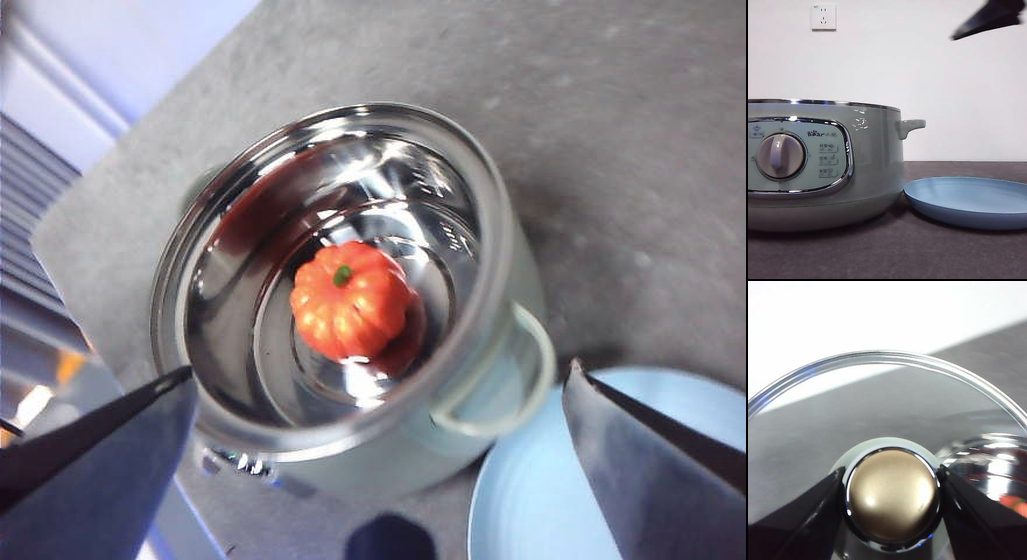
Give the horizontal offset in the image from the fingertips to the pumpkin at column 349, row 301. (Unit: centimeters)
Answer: left 2.0cm
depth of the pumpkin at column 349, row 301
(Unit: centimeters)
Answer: 33.0cm
